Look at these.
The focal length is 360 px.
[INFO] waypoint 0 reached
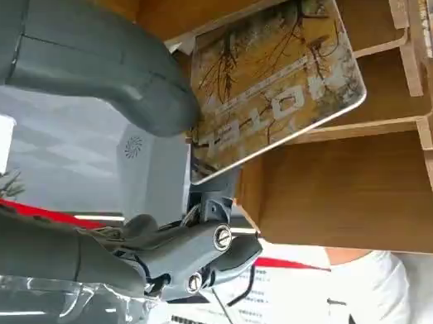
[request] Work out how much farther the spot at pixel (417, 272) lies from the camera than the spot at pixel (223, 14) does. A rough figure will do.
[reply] 57 cm.
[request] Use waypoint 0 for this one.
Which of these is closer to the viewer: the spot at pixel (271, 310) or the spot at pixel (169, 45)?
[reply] The spot at pixel (169, 45).
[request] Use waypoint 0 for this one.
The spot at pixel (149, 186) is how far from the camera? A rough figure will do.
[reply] 123 cm.
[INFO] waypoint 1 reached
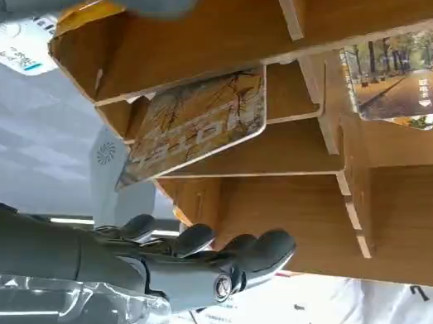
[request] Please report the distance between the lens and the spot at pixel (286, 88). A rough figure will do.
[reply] 13 cm.
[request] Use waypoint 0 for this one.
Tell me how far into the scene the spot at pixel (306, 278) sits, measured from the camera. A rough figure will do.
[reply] 499 cm.
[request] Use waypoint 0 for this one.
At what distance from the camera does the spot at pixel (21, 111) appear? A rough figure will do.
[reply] 246 cm.
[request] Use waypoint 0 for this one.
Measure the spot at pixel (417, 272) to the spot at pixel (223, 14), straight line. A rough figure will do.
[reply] 72 cm.
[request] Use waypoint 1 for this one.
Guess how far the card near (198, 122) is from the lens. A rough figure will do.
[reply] 12 cm.
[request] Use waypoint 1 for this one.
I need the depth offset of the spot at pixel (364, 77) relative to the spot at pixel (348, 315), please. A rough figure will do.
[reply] -54 cm.
